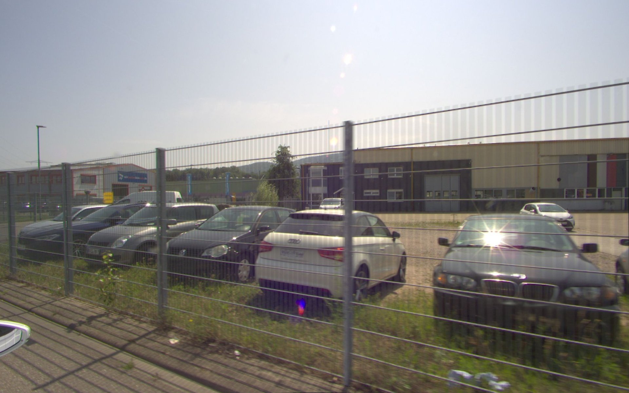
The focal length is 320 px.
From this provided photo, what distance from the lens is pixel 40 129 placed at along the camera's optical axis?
27.1 metres

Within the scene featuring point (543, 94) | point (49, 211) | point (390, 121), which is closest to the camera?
point (543, 94)

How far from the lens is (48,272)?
269 inches

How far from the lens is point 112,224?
14.9 ft

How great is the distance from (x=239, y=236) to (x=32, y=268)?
22.9 feet

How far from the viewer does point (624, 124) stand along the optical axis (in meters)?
1.69

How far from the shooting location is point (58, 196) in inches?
210

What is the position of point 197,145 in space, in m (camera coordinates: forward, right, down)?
(3.45, -1.26, -0.58)

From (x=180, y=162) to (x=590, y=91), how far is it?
11.9 feet

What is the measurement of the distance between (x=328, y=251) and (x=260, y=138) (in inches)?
76.0

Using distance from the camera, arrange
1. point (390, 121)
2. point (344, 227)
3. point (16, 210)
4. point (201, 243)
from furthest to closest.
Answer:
point (16, 210), point (201, 243), point (344, 227), point (390, 121)

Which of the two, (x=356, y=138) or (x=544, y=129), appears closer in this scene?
(x=544, y=129)

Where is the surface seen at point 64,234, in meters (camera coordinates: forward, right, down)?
(5.14, -4.00, 0.50)

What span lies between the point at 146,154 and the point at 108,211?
114 centimetres

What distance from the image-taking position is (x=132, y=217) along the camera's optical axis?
4207 millimetres

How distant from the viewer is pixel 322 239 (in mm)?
4448

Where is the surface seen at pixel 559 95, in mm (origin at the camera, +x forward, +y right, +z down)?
(1869, 1419, -599)

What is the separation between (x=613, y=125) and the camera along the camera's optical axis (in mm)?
1737

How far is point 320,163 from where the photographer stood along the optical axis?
178 ft

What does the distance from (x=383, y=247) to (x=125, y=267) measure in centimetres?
561

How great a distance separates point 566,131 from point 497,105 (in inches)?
15.7

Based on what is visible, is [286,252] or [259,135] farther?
[286,252]
